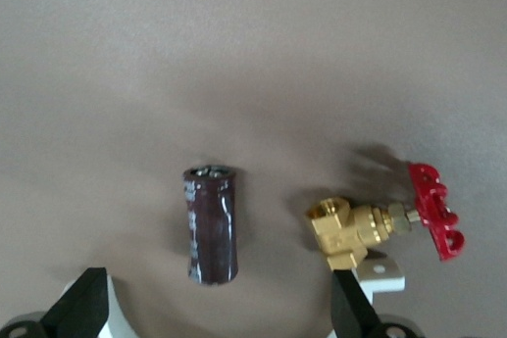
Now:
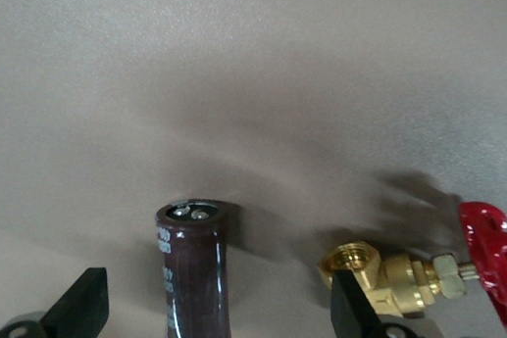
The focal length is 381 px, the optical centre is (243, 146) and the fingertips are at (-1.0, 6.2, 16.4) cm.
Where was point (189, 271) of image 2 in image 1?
[208, 214]
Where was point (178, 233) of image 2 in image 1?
[200, 186]
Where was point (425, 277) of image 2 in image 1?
[381, 220]
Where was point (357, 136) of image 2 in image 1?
[333, 117]
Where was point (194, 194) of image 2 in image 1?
[210, 161]
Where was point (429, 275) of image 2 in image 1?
[384, 218]
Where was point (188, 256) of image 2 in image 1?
[207, 203]
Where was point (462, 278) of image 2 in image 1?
[408, 220]
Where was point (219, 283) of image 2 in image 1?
[229, 225]
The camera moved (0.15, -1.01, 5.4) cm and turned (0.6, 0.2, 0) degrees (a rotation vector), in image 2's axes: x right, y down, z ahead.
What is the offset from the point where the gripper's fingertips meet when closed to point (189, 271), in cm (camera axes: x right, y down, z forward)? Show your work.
Same point in image 1: (208, 214)
Lens distortion: small
Without the rotation = (208, 214) rotated by (-0.6, -0.2, 0) degrees = (207, 218)
Parallax in y = 218 - 271 = -53 px
Pixels from centre = 218 - 146 = 72 px
Depth = (focal length * move down - pixels from centre * move ahead) / parallax = (381 * (-1.01) - 72 * 5.4) / (-53) = (-384.81 - 388.8) / (-53) = -773.61 / (-53) = 14.6 cm
Right of the camera = (x - centre x) * depth / focal length = (189 - 243) * 14.6 / 381 = -2.1 cm
Down from the camera = (y - centre y) * depth / focal length = (271 - 146) * 14.6 / 381 = 4.8 cm
From the fingertips = (right, down, depth) - fingertips = (-2.1, 4.8, 14.6) - (-1.0, 6.2, 16.4) = (-1.1, -1.4, -1.8) cm
Would closing now pinch that exact spot? maybe
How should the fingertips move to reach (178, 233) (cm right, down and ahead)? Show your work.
Same point in image 1: (200, 186)
Lens distortion: small
Without the rotation = (200, 186) rotated by (-0.6, -0.2, 0) degrees = (199, 190)
Parallax in y = 190 - 233 = -43 px
Pixels from centre = 190 - 146 = 44 px
Depth = (focal length * move down - pixels from centre * move ahead) / parallax = (381 * (-1.01) - 44 * 5.4) / (-43) = (-384.81 - 237.6) / (-43) = -622.41 / (-43) = 14.5 cm
Right of the camera = (x - centre x) * depth / focal length = (178 - 243) * 14.5 / 381 = -2.5 cm
Down from the camera = (y - centre y) * depth / focal length = (233 - 146) * 14.5 / 381 = 3.3 cm
From the fingertips = (right, down, depth) - fingertips = (-2.5, 3.3, 14.5) - (-1.0, 6.2, 16.4) = (-1.5, -2.9, -1.9) cm
Would closing now pinch that exact spot? no
